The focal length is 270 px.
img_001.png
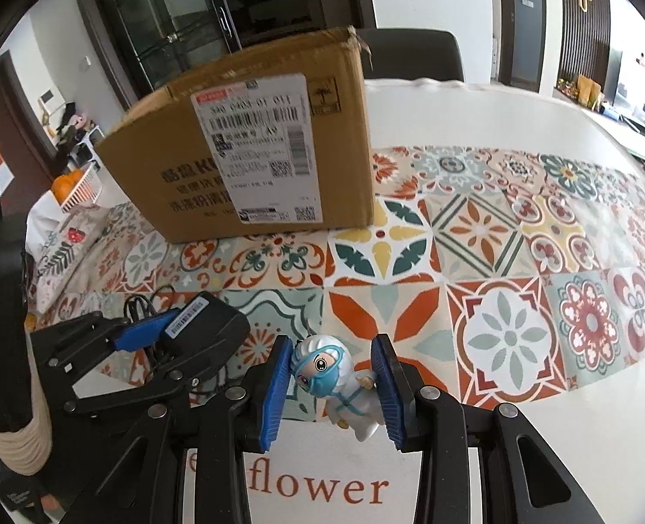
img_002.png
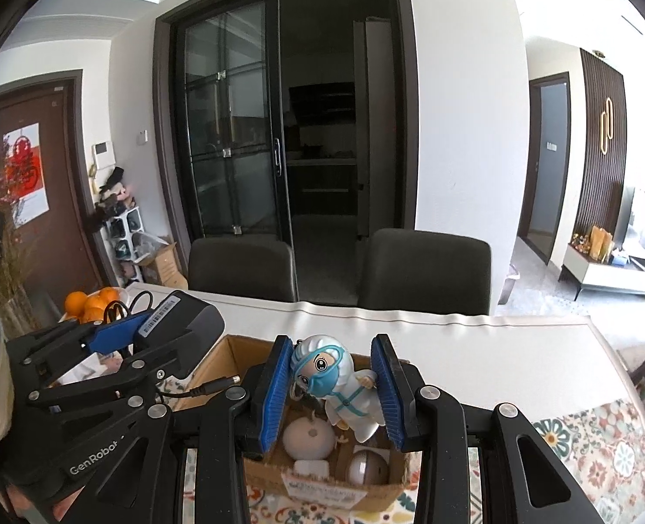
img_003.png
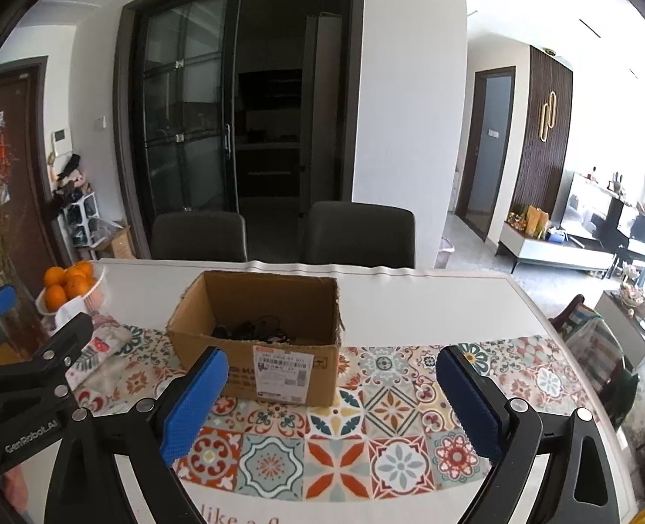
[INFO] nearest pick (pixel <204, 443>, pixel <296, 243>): pixel <204, 443>
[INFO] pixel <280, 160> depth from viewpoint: 126 inches
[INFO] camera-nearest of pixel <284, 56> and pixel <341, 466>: pixel <341, 466>
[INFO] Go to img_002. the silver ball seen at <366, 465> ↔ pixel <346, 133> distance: 130 inches
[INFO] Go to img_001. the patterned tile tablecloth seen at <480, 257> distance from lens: 8 inches
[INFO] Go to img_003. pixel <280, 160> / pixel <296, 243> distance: 54 inches
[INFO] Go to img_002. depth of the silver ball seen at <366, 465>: 9 inches
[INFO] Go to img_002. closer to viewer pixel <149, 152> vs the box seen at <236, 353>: the box seen at <236, 353>
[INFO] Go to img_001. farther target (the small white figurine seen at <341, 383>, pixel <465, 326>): pixel <465, 326>
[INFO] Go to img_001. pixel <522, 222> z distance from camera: 8 inches
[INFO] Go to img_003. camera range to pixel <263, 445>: 12 inches
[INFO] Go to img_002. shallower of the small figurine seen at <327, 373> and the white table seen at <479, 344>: the small figurine
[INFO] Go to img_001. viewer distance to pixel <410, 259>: 8 inches
